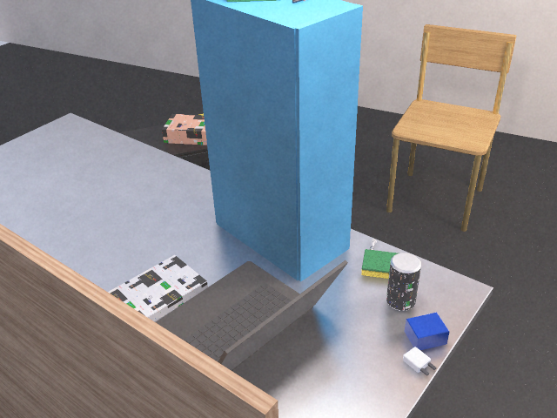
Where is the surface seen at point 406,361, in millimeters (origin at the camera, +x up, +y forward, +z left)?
(-314, 1220, -262)

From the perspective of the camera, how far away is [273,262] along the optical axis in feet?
4.851

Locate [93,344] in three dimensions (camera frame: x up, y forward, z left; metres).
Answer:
(-0.177, 0.767, 0.242)

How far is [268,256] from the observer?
148.5 centimetres

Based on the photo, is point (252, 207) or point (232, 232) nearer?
point (252, 207)

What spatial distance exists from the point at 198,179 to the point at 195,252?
0.347 meters

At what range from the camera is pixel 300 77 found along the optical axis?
112.1cm

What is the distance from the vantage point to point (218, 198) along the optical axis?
1553mm

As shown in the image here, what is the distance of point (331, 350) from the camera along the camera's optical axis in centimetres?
125.5

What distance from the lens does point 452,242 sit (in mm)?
2858

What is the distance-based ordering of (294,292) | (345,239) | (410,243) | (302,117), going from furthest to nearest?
(410,243) > (345,239) > (294,292) > (302,117)

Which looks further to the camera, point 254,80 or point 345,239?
point 345,239

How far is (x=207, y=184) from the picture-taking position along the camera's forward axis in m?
1.785

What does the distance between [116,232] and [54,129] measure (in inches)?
27.77

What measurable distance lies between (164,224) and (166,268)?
0.216m

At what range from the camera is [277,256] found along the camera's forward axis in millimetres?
1453

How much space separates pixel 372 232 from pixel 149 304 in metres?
1.771
